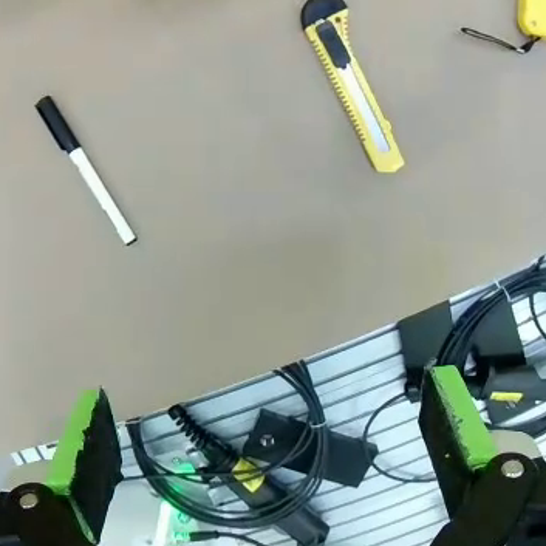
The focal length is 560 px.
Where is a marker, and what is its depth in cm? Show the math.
Location: (48, 109)
Opposite edges: (41, 99), (130, 243)
Size in the image = √((130 - 41)² + (243 - 99)²) = 169 px
Actual size ≈ 13.8 cm
Distance = focal length × actual size / size in the image = 560 × 13.8 / 169 = 45.7 cm
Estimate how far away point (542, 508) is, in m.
0.084
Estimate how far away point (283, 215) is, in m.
0.435
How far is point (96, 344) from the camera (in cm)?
46.7
